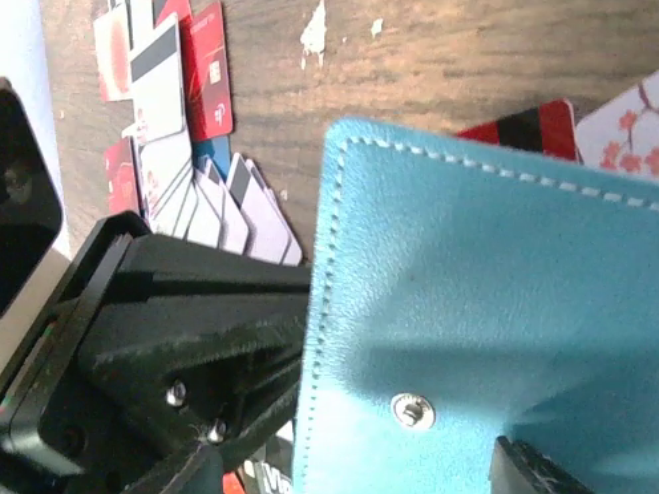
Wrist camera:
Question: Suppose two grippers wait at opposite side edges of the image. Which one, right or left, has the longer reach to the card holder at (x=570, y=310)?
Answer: left

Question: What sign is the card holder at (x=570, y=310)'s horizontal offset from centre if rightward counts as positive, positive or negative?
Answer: positive

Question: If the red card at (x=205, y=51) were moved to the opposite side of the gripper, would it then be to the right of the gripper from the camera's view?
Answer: yes

